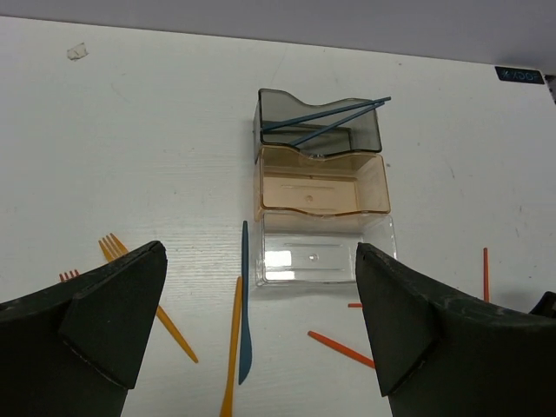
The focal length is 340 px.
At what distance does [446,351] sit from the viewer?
0.071 meters

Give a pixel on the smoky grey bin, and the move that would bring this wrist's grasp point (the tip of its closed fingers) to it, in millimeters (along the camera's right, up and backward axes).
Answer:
(365, 135), offset (137, 124, -329)

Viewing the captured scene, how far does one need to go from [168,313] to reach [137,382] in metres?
0.076

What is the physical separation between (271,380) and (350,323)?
0.118 metres

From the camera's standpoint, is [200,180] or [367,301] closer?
[367,301]

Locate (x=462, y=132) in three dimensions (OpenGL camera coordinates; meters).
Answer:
(0.320, 0.133, -0.566)

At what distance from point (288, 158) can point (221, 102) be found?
0.138 metres

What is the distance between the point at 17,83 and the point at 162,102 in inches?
7.06

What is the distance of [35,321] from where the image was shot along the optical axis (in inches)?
2.72

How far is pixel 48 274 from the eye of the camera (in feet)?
1.217

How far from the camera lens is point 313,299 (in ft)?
1.390

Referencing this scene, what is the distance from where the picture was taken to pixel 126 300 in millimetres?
110

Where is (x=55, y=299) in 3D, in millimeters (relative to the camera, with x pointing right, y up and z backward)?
(-53, -22, -83)

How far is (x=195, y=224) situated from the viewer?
0.423 meters

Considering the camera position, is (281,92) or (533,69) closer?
(281,92)

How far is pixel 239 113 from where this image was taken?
0.487m

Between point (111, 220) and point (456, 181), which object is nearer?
point (111, 220)

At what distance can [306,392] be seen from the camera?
0.387 m
